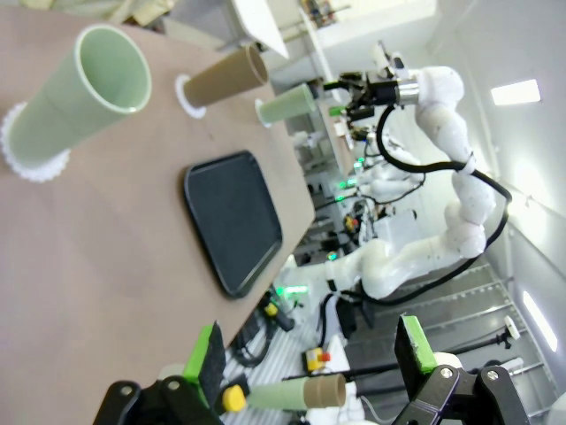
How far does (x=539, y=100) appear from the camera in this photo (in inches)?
85.97

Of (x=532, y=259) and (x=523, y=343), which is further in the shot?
(x=532, y=259)

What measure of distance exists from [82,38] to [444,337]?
4410 mm

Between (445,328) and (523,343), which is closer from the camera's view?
(523,343)

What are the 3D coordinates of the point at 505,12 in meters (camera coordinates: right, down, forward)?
(2.331, -2.140, 2.265)

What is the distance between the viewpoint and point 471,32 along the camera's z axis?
3.172m

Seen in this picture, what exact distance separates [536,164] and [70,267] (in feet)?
12.761

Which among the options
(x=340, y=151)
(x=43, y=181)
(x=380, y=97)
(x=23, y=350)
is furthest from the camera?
(x=340, y=151)

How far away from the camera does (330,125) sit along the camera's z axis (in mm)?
2322

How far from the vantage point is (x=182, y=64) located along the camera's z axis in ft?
2.001

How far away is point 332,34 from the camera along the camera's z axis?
366.7 cm

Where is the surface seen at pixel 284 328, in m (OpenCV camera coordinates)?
(0.005, 0.360, 0.999)

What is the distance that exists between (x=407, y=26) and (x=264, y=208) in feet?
13.915

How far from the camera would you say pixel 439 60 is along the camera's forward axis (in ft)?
14.872

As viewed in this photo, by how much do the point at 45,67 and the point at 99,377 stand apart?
0.382m

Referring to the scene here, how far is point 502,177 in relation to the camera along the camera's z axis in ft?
11.793

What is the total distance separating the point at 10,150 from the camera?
0.244 m

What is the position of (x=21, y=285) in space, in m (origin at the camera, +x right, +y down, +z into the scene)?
(-0.257, 0.067, 0.236)

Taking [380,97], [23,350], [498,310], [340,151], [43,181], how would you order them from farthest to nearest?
[498,310]
[340,151]
[380,97]
[43,181]
[23,350]

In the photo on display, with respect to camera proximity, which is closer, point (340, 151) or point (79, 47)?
point (79, 47)

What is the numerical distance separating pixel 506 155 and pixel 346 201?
2640mm

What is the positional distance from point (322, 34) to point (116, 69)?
4.134 m

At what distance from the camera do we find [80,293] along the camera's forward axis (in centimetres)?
30.2
